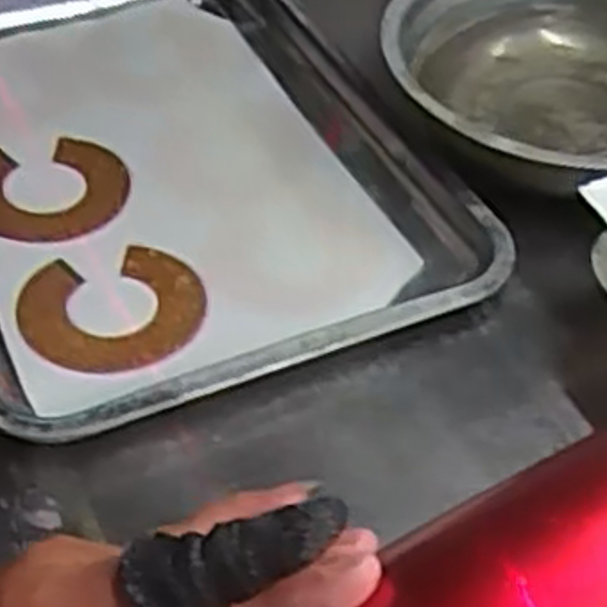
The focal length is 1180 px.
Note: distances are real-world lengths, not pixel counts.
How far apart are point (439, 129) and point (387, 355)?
0.132 metres

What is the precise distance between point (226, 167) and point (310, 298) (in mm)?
96

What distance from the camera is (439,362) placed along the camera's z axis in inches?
20.74

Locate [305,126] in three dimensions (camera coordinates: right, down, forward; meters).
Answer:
(0.001, -0.094, 0.635)

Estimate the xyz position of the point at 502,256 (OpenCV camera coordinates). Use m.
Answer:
(0.092, -0.022, 0.549)

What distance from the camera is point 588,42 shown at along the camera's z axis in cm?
69.3

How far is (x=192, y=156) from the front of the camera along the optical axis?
0.641 m

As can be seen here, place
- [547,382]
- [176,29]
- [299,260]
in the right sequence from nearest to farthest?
[547,382] → [299,260] → [176,29]

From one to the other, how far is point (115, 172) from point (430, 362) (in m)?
0.210

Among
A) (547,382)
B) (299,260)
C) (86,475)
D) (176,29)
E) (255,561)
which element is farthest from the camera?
(176,29)

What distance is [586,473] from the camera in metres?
0.318

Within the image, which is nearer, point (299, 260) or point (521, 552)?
point (521, 552)

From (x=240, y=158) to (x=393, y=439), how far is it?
19.8 cm

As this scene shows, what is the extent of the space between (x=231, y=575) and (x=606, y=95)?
452 mm

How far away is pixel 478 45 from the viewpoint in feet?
2.264

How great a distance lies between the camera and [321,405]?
0.512m

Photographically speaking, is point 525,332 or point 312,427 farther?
point 525,332

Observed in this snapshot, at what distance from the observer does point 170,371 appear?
507 mm

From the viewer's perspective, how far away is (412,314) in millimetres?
524

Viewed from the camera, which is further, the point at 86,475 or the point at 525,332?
the point at 525,332

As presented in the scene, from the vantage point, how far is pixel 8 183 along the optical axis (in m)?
0.628

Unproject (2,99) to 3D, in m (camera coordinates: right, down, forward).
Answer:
(-0.171, -0.116, 0.683)

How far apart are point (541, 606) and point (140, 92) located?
45.8cm
